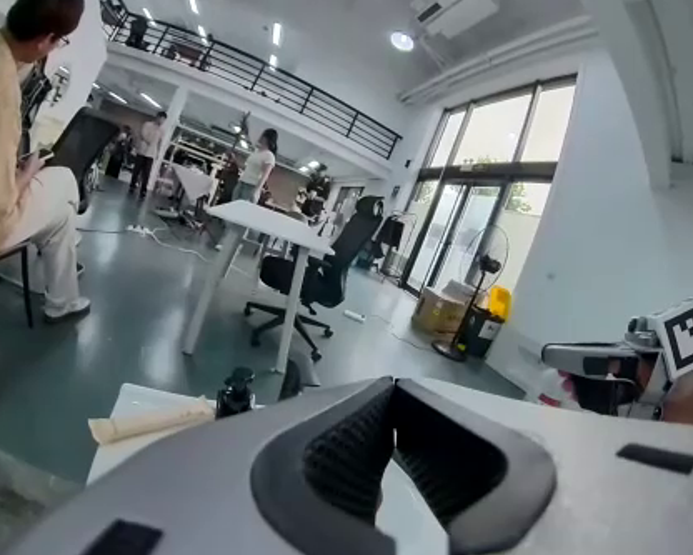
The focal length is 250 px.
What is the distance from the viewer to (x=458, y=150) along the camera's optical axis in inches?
174.16

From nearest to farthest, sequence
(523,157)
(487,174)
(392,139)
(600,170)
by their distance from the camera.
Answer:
1. (600,170)
2. (523,157)
3. (487,174)
4. (392,139)

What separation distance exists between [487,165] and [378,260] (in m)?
3.021

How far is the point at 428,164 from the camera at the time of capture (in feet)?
17.138

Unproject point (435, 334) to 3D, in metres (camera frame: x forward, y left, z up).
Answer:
(2.858, -1.051, -0.696)

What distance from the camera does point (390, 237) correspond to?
5273 millimetres

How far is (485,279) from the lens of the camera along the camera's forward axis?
311.0 cm

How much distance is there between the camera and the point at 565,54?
79.66 inches

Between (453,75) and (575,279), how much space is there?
474.1 centimetres

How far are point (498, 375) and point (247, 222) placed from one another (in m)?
2.665

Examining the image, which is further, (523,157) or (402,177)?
(402,177)

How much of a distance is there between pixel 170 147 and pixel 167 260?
407.0cm

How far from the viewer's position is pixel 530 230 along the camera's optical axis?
107.85 inches

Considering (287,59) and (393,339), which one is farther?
(287,59)

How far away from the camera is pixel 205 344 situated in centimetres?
132.8

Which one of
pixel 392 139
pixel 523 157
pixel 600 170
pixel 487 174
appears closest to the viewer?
pixel 600 170

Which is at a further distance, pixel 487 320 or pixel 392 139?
pixel 392 139

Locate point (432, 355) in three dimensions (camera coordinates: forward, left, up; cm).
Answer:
(229.9, -81.3, -77.4)

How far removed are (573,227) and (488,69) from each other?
12.095 feet

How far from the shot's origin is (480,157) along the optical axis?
381.0cm

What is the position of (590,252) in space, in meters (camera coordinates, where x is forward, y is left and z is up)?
(1.788, -2.399, 0.206)

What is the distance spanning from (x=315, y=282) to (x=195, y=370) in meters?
0.791

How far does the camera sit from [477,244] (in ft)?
11.630
